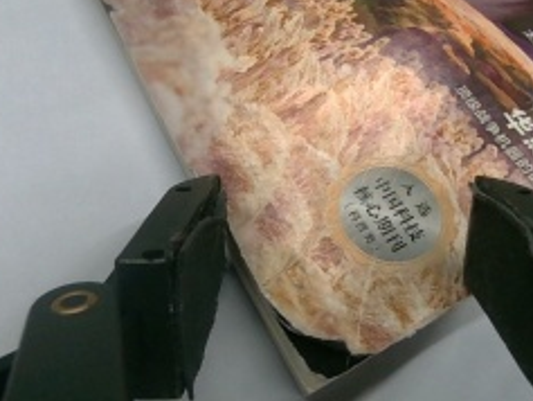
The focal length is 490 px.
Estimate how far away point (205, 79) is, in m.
0.118
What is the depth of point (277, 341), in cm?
10.3
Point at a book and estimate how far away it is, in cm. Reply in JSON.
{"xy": [383, 55], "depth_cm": 12.6}
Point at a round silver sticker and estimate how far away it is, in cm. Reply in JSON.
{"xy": [390, 210], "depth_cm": 10.0}
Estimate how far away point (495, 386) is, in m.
0.104
